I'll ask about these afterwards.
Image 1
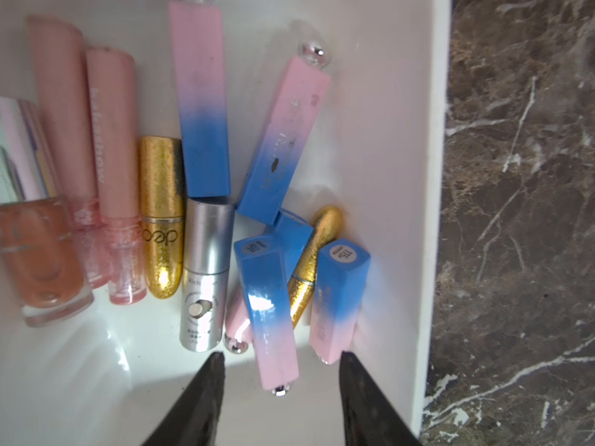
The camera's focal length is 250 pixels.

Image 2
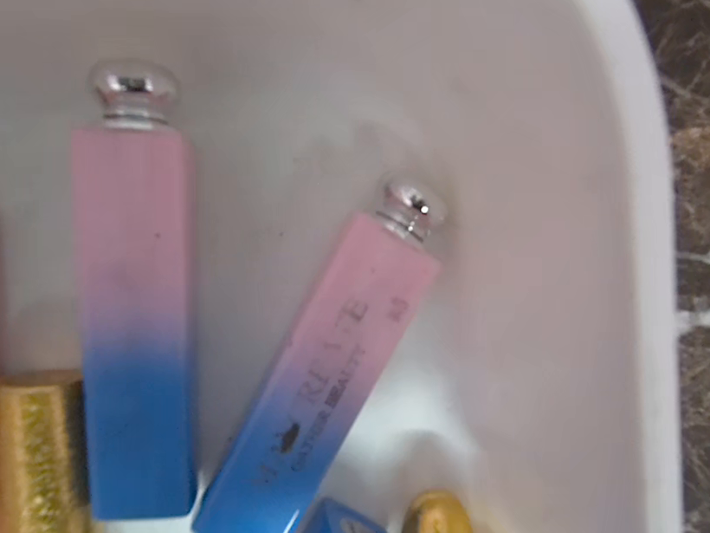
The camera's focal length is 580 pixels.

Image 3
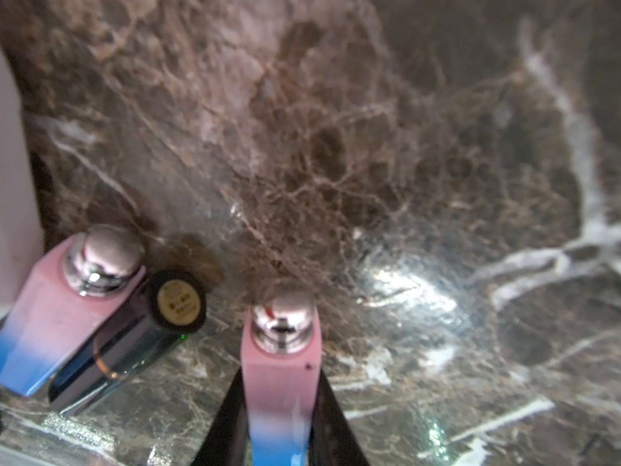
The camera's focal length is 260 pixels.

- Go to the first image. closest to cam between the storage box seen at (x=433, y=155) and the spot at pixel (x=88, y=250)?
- In the comparison between the storage box seen at (x=433, y=155) and the spot at pixel (x=88, y=250), the closer to the camera is the storage box seen at (x=433, y=155).
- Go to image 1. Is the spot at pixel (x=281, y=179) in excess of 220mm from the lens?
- no
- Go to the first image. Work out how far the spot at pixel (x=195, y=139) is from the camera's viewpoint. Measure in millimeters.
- The spot at pixel (x=195, y=139) sits 104mm from the camera.
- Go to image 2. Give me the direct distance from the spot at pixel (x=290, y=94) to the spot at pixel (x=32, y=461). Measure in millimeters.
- The distance from the spot at pixel (x=290, y=94) to the spot at pixel (x=32, y=461) is 85mm.
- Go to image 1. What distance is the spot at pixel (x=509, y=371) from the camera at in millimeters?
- In camera coordinates, the spot at pixel (x=509, y=371) has a depth of 247mm.
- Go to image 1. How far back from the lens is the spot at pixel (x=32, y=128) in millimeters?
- The camera's distance to the spot at pixel (x=32, y=128) comes out to 84mm.
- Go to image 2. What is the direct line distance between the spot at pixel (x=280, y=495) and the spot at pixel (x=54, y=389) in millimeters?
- The real-world distance between the spot at pixel (x=280, y=495) and the spot at pixel (x=54, y=389) is approximately 47mm.
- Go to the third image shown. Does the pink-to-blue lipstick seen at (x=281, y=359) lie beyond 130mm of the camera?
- no
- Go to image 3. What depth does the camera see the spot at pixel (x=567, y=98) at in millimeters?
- The distance from the camera to the spot at pixel (x=567, y=98) is 52mm.
